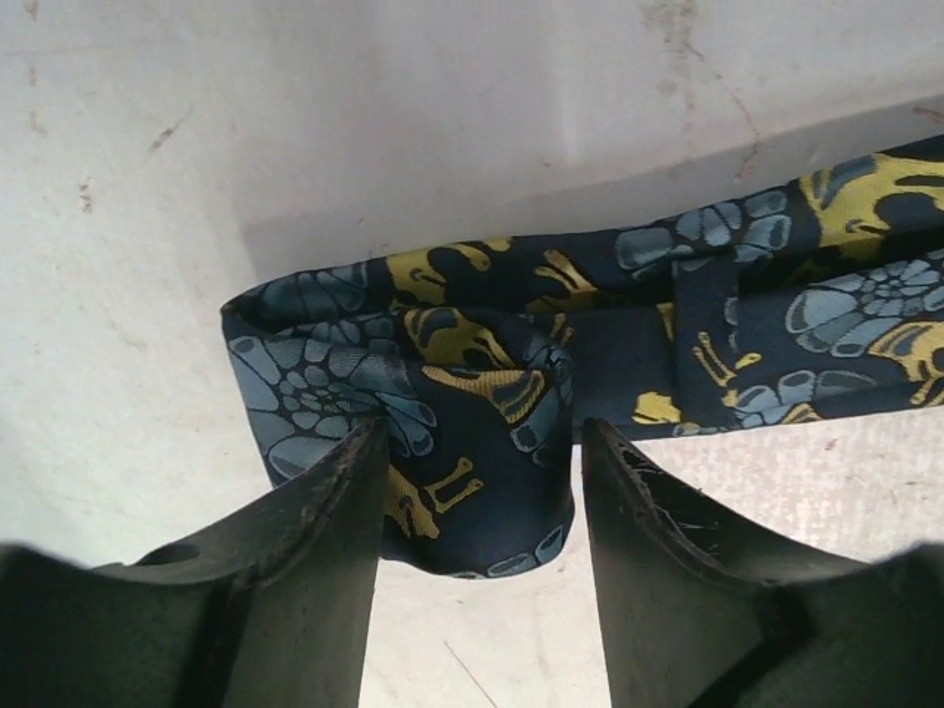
The straight-line distance between the gripper tips and the fabric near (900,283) is 3.7 inches.
